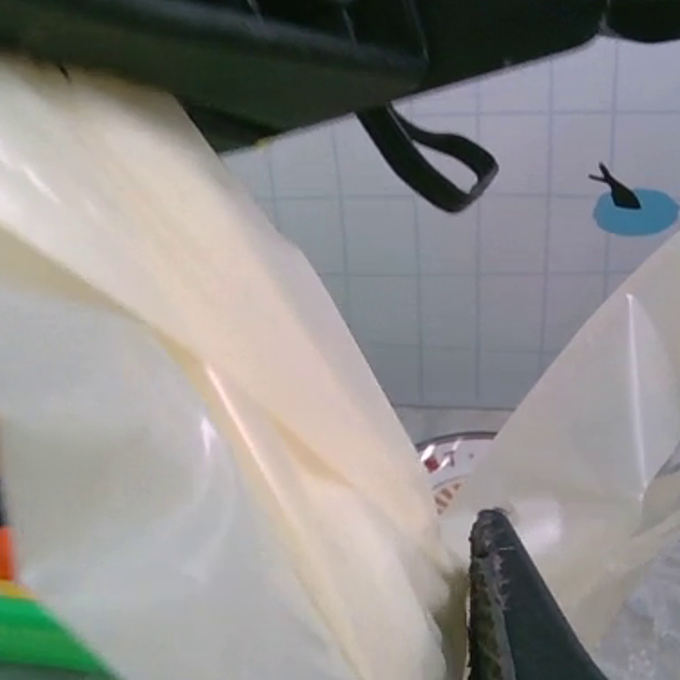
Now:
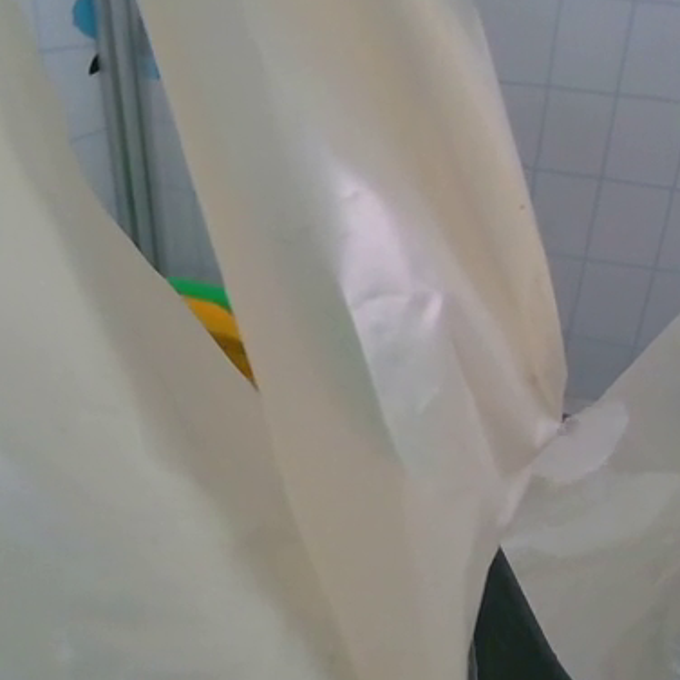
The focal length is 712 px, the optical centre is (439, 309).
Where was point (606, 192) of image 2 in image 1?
[486, 208]
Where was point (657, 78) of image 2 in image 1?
[513, 94]
